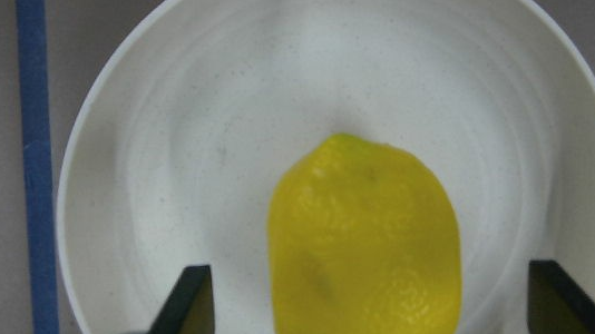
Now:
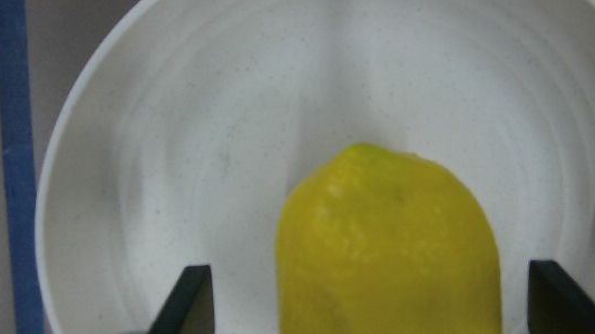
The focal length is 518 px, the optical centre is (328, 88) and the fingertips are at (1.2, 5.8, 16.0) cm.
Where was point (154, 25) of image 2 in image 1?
[161, 34]
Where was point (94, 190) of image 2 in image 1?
[106, 181]
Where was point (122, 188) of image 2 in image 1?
[131, 179]
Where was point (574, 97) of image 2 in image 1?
[528, 96]
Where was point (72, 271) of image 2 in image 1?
[87, 252]
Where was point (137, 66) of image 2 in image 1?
[146, 70]
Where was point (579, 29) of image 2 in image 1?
[529, 37]
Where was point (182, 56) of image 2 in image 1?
[185, 61]
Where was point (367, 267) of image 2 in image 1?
[345, 234]
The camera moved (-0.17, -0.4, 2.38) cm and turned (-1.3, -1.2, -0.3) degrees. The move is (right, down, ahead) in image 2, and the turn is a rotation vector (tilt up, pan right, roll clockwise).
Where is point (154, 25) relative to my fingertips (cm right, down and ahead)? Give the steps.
Same point in image 1: (161, 34)
Lens distortion: small
With the camera's turn undone = (161, 34) rotated by (1.3, 1.2, 0.3) degrees = (173, 22)
Shift in x = 173 - 154 = 19 px
Pixels from centre = 173 - 328 = -155 px
Depth = (focal length * move right - pixels from centre * move ahead) / shift = (518 * (-0.17) - (-155) * 2.38) / 19 = (-88.06 - (-368.9)) / 19 = 280.84 / 19 = 14.8 cm
Right of the camera = (x - centre x) * depth / focal length = (154 - 328) * 14.8 / 518 = -5.0 cm
Down from the camera = (y - centre y) * depth / focal length = (25 - 88) * 14.8 / 518 = -1.8 cm
From the fingertips = (right, down, depth) - fingertips = (-5.0, -1.8, 14.8) - (1.2, 5.8, 16.0) = (-6.2, -7.6, -1.2) cm
If I closed now, would that point be between the fingertips? no
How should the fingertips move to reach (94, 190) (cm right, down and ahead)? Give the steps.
Same point in image 1: (106, 181)
Lens distortion: small
With the camera's turn undone = (106, 181) rotated by (1.3, 1.2, 0.3) degrees = (119, 167)
Shift in x = 119 - 94 = 25 px
Pixels from centre = 119 - 328 = -209 px
Depth = (focal length * move right - pixels from centre * move ahead) / shift = (518 * (-0.17) - (-209) * 2.38) / 25 = (-88.06 - (-497.42)) / 25 = 409.36 / 25 = 16.4 cm
Right of the camera = (x - centre x) * depth / focal length = (94 - 328) * 16.4 / 518 = -7.4 cm
Down from the camera = (y - centre y) * depth / focal length = (190 - 88) * 16.4 / 518 = 3.2 cm
From the fingertips = (right, down, depth) - fingertips = (-7.4, 3.2, 16.4) - (1.2, 5.8, 16.0) = (-8.6, -2.6, 0.4) cm
If I closed now, would that point be between the fingertips? no
